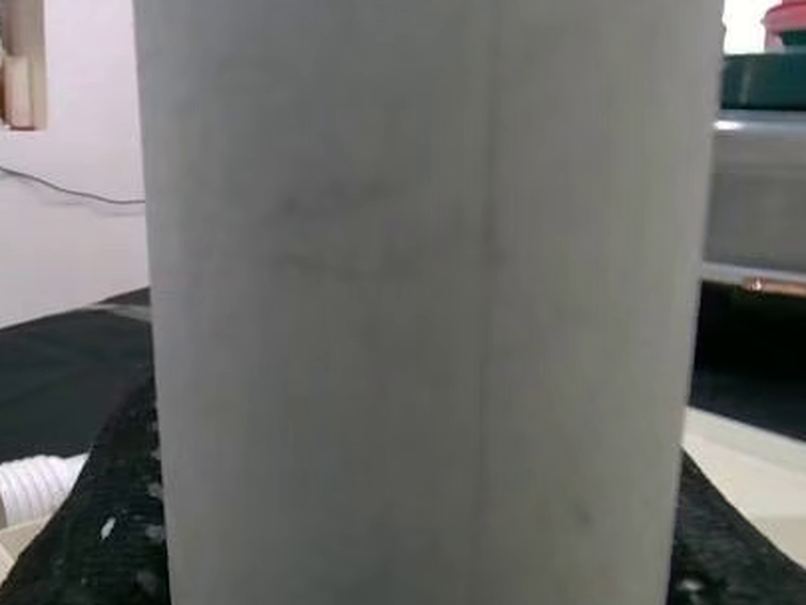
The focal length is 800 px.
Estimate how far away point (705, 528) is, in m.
0.07
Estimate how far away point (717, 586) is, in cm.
6.2
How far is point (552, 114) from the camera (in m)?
0.05
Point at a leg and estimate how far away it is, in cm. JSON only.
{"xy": [428, 311], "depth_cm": 5.5}
